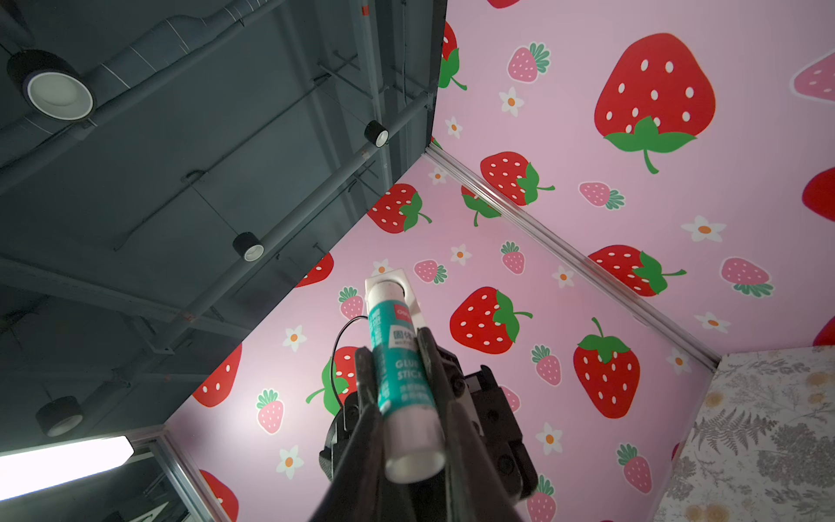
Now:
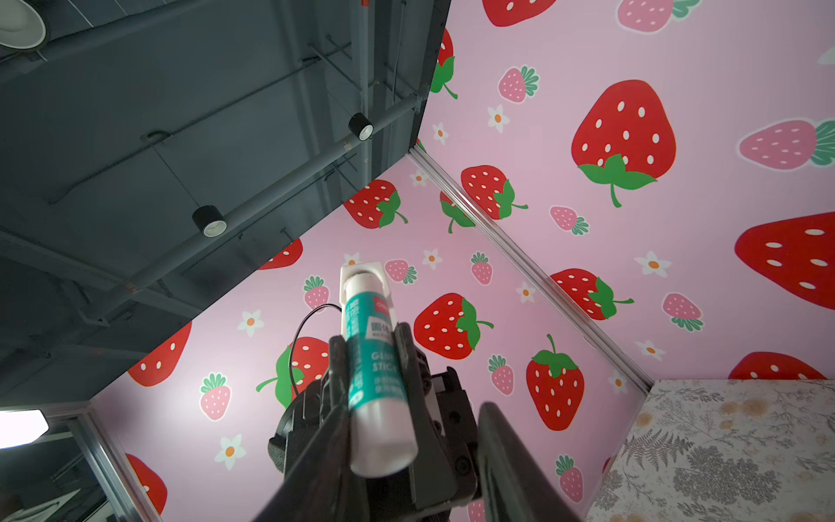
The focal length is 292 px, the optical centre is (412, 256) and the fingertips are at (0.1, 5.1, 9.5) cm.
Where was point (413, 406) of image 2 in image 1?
[441, 410]
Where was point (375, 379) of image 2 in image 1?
[401, 387]
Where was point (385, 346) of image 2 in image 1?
[408, 353]
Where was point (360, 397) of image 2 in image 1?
[388, 406]
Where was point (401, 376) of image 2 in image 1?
[426, 382]
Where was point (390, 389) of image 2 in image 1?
[416, 396]
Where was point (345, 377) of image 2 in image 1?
[373, 388]
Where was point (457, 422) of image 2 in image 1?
[496, 421]
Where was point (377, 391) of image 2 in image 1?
[404, 399]
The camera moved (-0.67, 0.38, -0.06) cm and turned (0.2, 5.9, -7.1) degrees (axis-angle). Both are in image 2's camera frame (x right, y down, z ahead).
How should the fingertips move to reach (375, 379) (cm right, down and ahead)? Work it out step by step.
In image 1: (401, 387)
Lens distortion: small
Corrected for the turn = (401, 387) rotated by (-0.2, -5.9, 7.1) degrees = (354, 386)
Parallax in x = 354 − 375 = -21 px
Pixels from centre = 354 − 412 = -58 px
Depth = (focal length × move right − pixels from centre × move ahead) ÷ parallax = (292 × (-0.67) − (-58) × (-0.06)) ÷ (-21) = (-195.64 − 3.48) ÷ (-21) = -199.12 ÷ (-21) = 9.5 cm
Right of the camera ≈ -1.2 cm
Down from the camera ≈ 3.7 cm
From the fingertips = (right, down, depth) − fingertips = (-1.2, 3.7, 9.5) − (0.1, 5.1, 9.5) = (-1.3, -1.4, 0.0) cm
Between the fingers? maybe
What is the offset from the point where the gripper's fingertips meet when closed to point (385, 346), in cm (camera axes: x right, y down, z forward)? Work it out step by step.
In image 1: (408, 353)
Lens distortion: small
Corrected for the turn = (408, 353) rotated by (-0.2, -5.9, 7.1) degrees = (366, 352)
Parallax in x = 366 − 385 = -19 px
Pixels from centre = 366 − 412 = -46 px
Depth = (focal length × move right − pixels from centre × move ahead) ÷ parallax = (292 × (-0.67) − (-46) × (-0.06)) ÷ (-19) = (-195.64 − 2.76) ÷ (-19) = -198.4 ÷ (-19) = 10.4 cm
Right of the camera ≈ -1.0 cm
Down from the camera ≈ 3.0 cm
From the fingertips = (right, down, depth) − fingertips = (-1.0, 3.0, 10.4) − (0.1, 5.1, 9.5) = (-1.1, -2.1, 0.9) cm
Between the fingers? no
